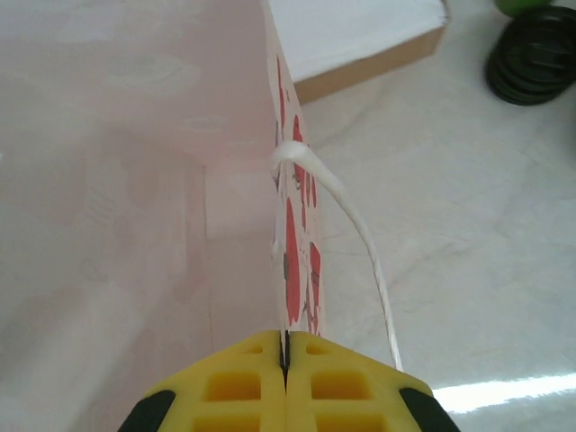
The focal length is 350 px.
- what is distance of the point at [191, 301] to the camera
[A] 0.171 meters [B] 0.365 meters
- B
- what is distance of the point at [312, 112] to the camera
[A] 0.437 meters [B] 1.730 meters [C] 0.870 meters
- A
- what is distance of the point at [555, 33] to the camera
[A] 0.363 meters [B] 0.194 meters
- A
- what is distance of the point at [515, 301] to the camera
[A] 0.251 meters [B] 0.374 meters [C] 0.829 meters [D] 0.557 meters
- B
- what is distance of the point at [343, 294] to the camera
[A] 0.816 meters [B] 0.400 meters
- B
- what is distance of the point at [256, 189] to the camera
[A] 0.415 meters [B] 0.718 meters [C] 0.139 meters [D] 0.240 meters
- A
